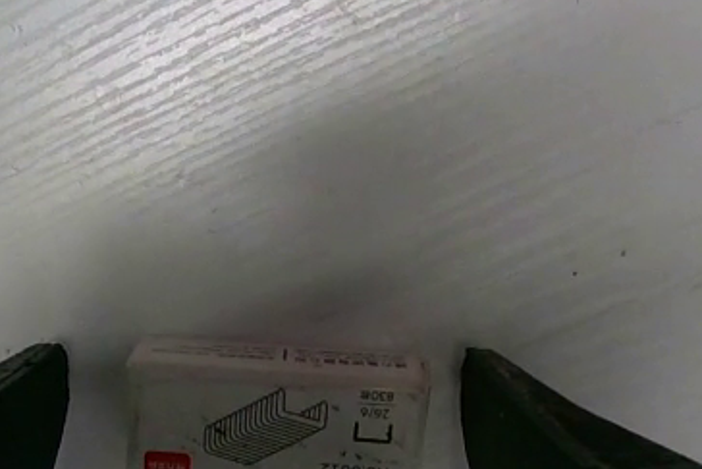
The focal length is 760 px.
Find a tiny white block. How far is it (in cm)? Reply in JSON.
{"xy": [278, 431], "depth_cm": 13.8}
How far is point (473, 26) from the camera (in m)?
0.137
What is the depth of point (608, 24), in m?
0.137
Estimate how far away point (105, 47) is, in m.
0.140
